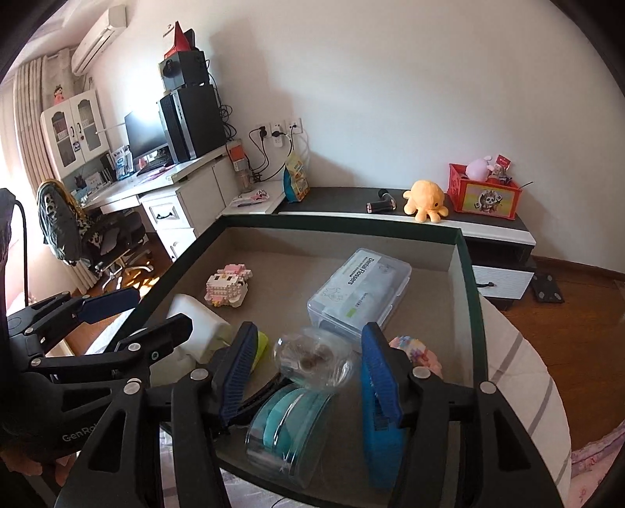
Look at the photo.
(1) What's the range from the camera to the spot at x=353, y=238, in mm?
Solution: Maybe 249 mm.
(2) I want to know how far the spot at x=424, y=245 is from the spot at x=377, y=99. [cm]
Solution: About 100.3 cm apart.
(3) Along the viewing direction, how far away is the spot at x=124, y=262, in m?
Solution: Roughly 1.505 m.
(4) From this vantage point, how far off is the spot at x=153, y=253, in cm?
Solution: About 182.8 cm.
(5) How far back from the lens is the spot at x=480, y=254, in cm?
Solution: I'd say 81.9 cm.
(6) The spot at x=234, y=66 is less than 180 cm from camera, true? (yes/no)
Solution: Yes.
